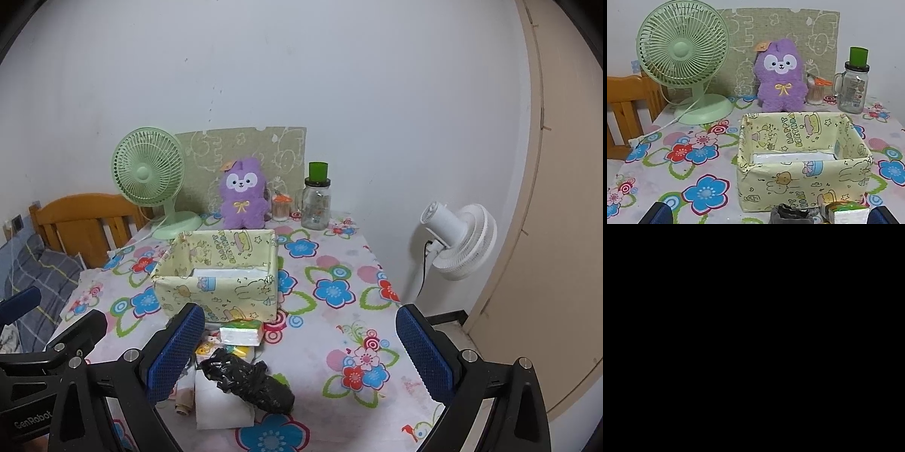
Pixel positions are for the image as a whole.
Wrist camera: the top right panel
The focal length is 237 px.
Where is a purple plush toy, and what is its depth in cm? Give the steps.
Location: (781, 77)
Edge pixels: (757, 80), (804, 72)
Size in pixels = sqrt((804 - 757)^2 + (80 - 72)^2) = 48 px
Actual size: about 13.7 cm
Distance from the camera = focal length * actual size / size in pixels = 237 * 13.7 / 48 = 67.6 cm
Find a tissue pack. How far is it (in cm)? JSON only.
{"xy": [845, 214], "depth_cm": 29.0}
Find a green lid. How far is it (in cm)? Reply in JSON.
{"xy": [859, 56], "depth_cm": 58.8}
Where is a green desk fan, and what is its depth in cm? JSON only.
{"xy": [686, 60], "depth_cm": 48.3}
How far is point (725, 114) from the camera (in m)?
0.654
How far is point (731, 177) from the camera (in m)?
0.439
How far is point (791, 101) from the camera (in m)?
0.641
